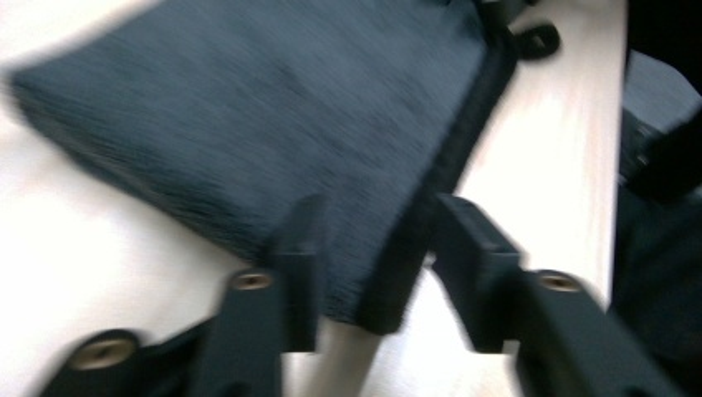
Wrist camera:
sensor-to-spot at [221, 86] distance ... 13.3 cm
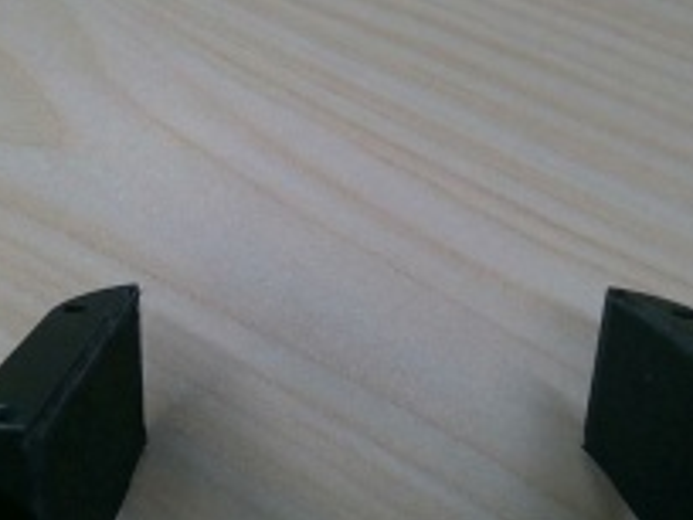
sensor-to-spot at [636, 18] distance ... 15.9 cm
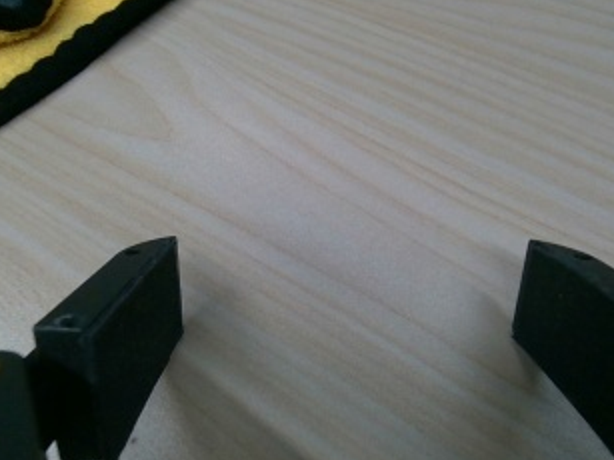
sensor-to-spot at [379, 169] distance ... 12.5 cm
